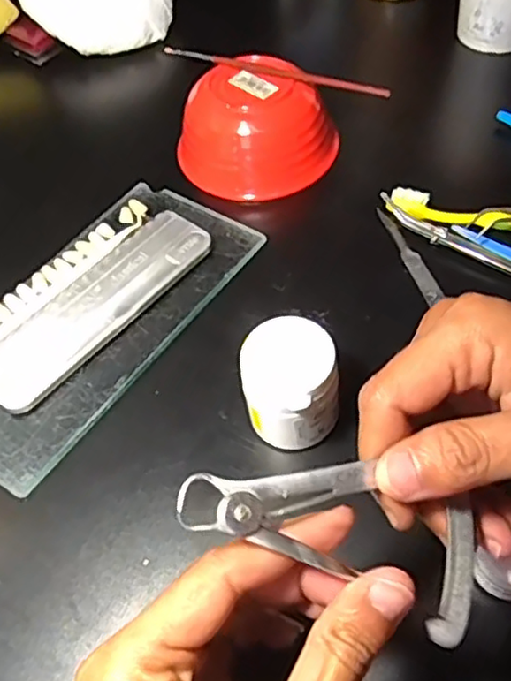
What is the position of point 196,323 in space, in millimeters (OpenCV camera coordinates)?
(-32, -10, 370)

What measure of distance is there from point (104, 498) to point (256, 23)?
697mm

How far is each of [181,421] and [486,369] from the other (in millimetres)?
172

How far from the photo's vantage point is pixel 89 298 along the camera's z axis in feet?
1.233

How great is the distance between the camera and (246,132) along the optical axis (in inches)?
16.42

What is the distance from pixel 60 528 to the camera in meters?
0.313

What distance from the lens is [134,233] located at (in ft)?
1.334

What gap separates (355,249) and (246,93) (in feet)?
0.406

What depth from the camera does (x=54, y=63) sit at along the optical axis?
548 millimetres

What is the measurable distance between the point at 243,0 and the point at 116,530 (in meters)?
0.706

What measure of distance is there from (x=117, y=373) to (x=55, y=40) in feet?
1.062

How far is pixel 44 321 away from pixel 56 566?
0.135 meters

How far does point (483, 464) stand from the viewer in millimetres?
206

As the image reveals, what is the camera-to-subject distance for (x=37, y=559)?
12.05 inches

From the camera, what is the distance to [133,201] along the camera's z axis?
417 mm

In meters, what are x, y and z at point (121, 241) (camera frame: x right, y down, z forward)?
(-0.081, -0.061, 0.405)

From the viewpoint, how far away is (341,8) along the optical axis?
0.602 m

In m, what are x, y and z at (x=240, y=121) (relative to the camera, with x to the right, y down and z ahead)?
(-0.009, -0.138, 0.409)
